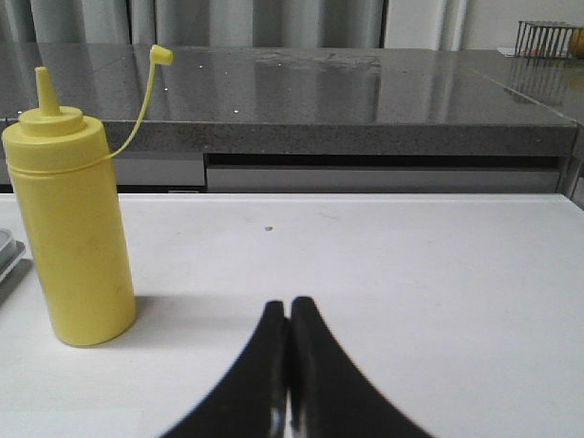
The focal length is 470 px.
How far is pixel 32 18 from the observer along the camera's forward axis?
1.081 metres

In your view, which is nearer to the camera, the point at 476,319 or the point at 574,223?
the point at 476,319

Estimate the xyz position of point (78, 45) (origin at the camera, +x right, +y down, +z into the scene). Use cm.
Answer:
(-48.7, -39.7, 106.1)

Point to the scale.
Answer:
[2,250]

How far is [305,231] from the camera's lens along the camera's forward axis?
52.4 centimetres

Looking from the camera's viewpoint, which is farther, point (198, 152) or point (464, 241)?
point (198, 152)

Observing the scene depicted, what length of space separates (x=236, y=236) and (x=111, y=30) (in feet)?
2.654

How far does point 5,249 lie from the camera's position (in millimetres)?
419

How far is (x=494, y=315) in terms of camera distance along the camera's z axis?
40.5 cm

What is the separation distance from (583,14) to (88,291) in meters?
1.294

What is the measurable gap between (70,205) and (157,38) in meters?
0.922

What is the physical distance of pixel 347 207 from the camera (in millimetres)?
579

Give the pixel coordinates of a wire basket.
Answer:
[548,37]

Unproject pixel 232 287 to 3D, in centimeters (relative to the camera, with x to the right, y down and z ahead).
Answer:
(-5.5, 6.3, 43.3)

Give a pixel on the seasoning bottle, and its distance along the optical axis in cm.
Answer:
(72, 237), 31.4 cm

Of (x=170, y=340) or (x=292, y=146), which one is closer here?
(x=170, y=340)

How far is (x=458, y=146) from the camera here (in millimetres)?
579

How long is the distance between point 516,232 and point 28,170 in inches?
18.99

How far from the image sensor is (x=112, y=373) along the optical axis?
0.340 meters

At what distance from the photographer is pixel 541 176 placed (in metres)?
0.616
